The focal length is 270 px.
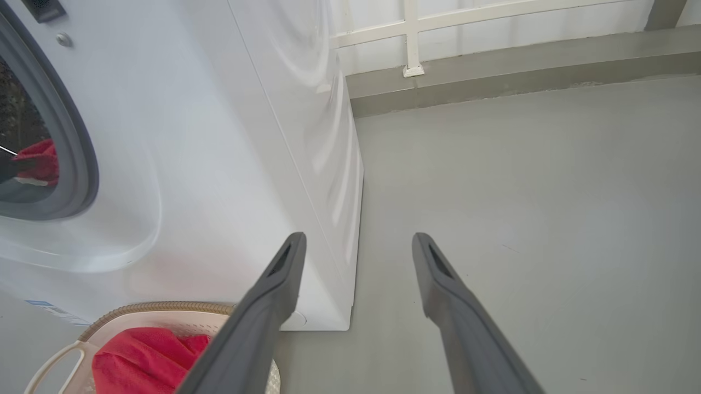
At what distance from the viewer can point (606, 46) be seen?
0.820 meters

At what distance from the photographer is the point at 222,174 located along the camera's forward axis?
0.207 meters

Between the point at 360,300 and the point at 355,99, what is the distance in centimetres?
67.8

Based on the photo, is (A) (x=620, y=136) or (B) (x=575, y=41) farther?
(B) (x=575, y=41)

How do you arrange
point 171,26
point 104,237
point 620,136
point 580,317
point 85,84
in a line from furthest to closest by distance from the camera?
point 620,136 > point 580,317 > point 104,237 > point 85,84 > point 171,26

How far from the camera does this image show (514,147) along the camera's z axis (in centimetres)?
67.4

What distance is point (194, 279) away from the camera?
0.329 metres

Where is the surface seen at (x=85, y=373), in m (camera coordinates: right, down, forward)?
(-0.376, 0.254, 0.357)

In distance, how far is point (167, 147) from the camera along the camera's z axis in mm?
193

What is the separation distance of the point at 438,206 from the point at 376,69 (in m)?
0.679

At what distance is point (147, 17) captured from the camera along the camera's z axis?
136 millimetres

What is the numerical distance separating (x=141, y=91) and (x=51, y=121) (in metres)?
0.112

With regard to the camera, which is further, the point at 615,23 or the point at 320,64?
the point at 615,23

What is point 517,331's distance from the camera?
1.256 ft

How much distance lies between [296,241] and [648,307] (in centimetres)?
53.9

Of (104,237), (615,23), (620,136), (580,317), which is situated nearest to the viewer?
(104,237)

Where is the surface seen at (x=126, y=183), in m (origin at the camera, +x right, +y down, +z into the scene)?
(-0.210, -0.010, 0.247)

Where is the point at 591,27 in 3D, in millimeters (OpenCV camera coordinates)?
(838, -580, 889)

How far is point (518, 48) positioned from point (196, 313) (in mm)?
1207

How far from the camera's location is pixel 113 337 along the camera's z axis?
0.357 meters

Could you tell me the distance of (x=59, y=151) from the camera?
0.224m

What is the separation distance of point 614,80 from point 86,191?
4.032 ft
